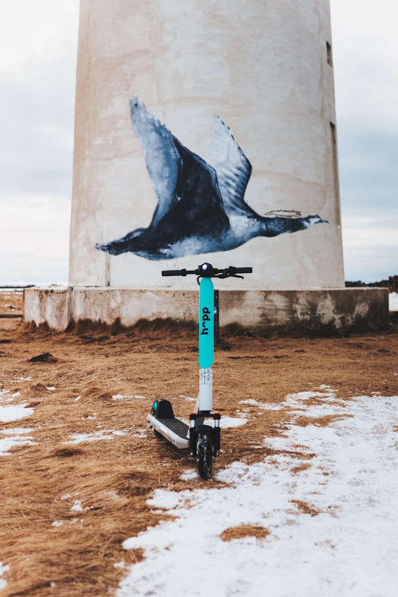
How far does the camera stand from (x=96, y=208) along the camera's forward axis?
362 inches

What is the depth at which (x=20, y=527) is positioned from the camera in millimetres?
1930

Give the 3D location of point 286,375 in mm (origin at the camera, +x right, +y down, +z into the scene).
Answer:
(918, 809, 5285)

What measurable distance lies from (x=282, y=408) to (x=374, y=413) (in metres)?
0.68

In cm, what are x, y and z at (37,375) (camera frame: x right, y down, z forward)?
(-171, 82, 532)

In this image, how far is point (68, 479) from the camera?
95.4 inches

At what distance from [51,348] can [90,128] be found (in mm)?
4408

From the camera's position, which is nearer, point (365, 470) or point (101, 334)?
point (365, 470)

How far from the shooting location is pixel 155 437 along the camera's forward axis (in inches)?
123

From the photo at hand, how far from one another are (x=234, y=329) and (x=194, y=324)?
24.6 inches

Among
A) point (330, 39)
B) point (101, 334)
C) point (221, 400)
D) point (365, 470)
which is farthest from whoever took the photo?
point (330, 39)

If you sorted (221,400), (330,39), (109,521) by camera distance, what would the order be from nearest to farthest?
1. (109,521)
2. (221,400)
3. (330,39)

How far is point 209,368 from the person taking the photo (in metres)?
2.71

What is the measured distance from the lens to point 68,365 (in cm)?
594

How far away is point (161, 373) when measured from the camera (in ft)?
17.7

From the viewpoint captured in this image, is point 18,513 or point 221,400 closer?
point 18,513

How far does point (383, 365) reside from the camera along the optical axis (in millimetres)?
5812

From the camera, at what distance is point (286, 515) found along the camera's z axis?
6.75ft

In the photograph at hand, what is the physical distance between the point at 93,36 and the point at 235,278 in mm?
5405

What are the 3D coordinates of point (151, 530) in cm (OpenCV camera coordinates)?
(-18, 88, 190)

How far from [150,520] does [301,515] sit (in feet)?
2.00

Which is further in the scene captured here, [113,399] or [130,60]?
[130,60]

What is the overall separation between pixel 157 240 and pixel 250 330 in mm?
2219
